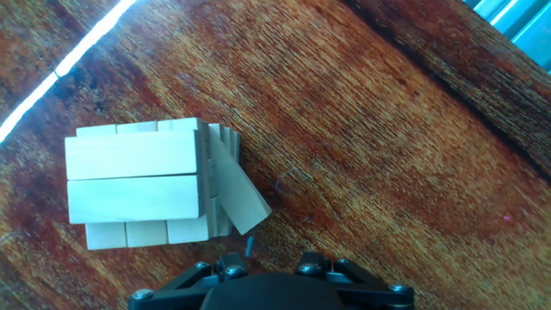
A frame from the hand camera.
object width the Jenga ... 8 cm
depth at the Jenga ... 23 cm
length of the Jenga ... 11 cm
